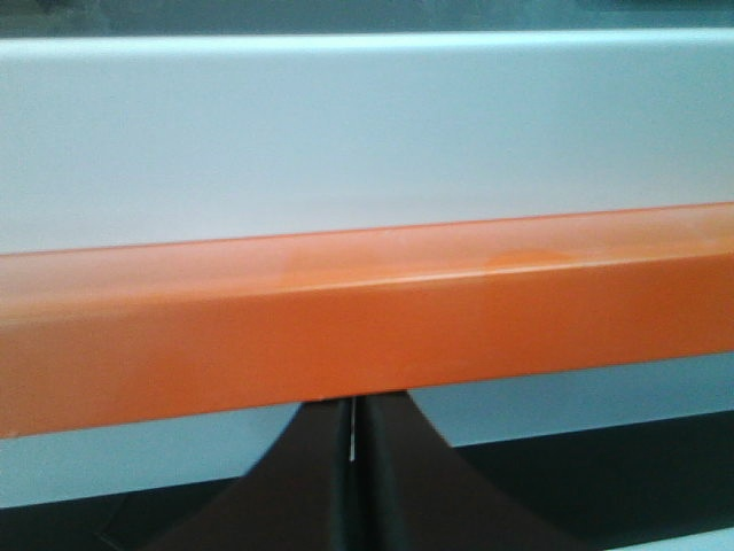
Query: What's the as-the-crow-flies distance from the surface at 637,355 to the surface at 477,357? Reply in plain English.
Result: Close to 3.2 centimeters.
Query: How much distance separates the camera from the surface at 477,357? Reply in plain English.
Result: About 10.1 centimeters.
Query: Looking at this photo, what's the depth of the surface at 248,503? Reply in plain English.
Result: 6.7 centimeters.
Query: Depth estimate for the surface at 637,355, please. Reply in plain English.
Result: Close to 10.8 centimeters.
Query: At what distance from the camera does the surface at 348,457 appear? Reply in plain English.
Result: About 8.9 centimeters from the camera.
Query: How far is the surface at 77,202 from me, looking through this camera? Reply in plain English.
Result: It's about 10.7 centimeters away.
